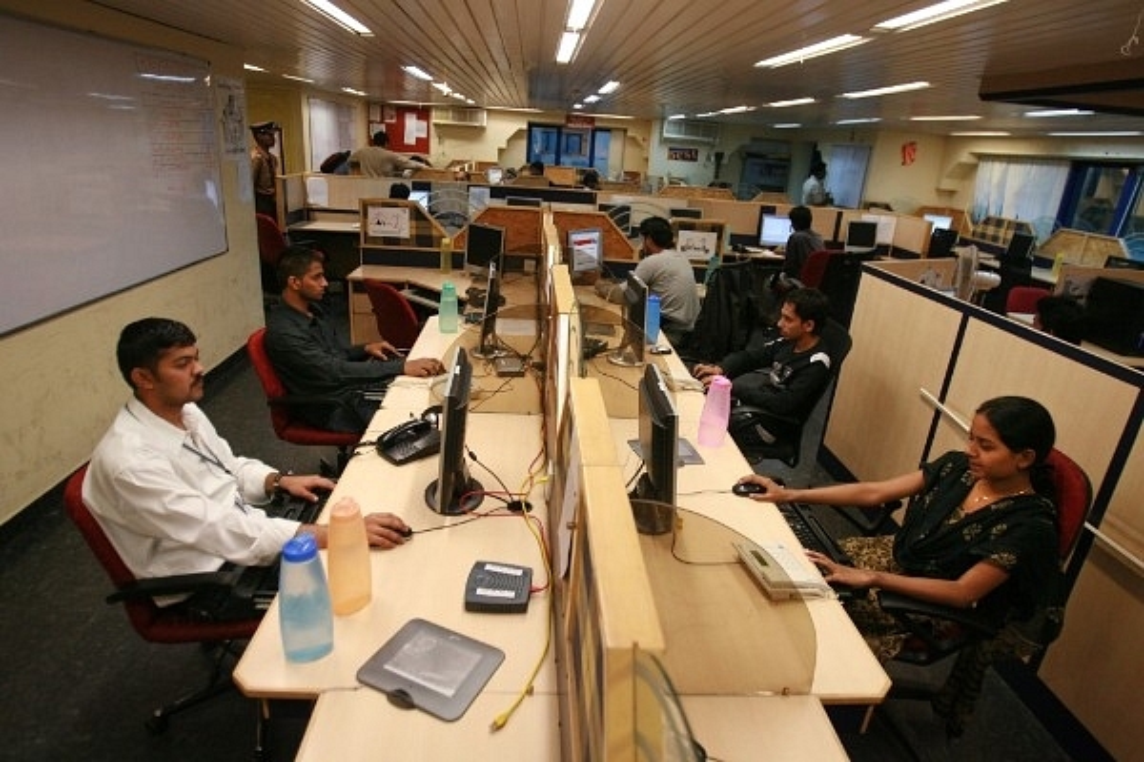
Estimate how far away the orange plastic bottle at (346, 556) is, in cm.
139.4
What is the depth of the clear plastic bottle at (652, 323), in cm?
344.1
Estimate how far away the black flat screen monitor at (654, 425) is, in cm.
151.5
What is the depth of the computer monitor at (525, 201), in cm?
640.0
